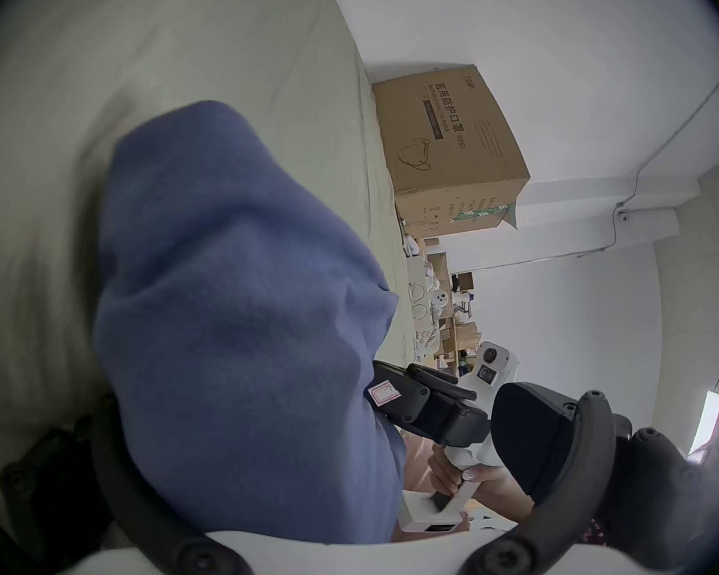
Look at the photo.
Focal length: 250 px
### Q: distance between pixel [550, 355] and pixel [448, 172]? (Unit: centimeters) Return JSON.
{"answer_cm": 349.4}

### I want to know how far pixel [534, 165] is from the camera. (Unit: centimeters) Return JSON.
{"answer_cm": 157.0}

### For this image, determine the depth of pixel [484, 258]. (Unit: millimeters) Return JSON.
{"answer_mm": 2879}

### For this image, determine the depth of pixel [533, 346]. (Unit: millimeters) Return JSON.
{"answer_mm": 2897}

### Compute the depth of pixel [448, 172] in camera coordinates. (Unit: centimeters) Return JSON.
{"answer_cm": 73.7}

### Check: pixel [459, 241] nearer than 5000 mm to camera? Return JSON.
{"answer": true}

